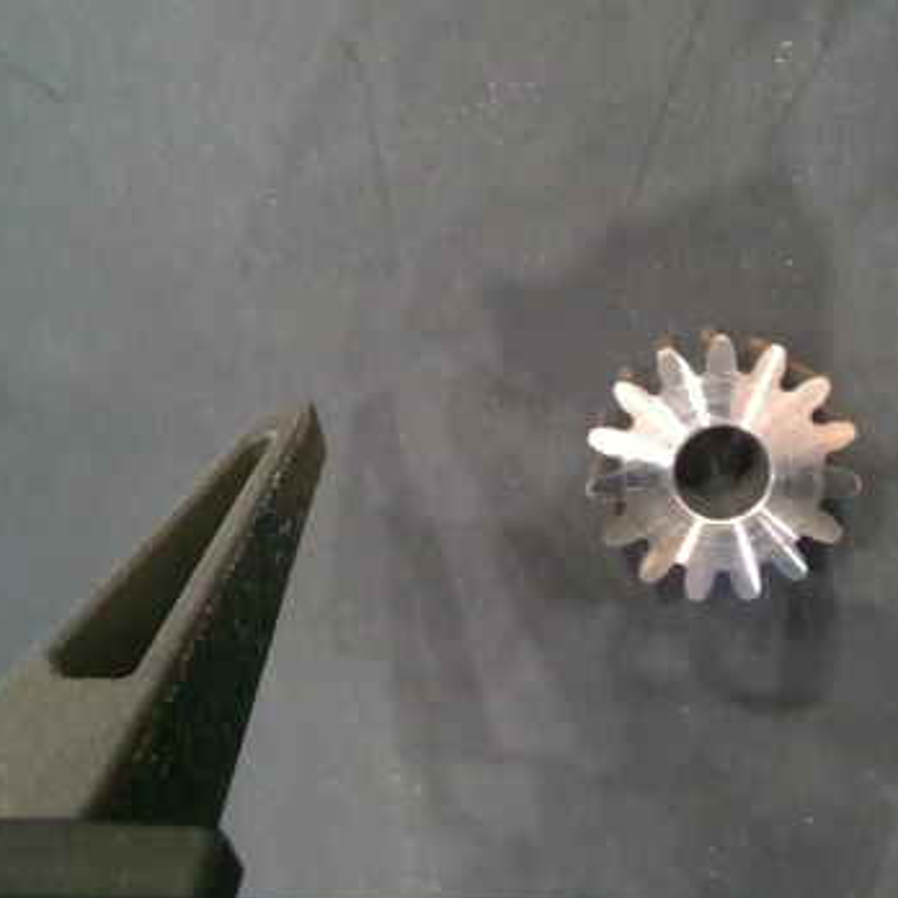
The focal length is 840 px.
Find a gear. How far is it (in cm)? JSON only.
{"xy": [716, 476], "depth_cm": 13.7}
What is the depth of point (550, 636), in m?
0.166
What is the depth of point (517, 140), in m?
0.148
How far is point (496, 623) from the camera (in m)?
0.166
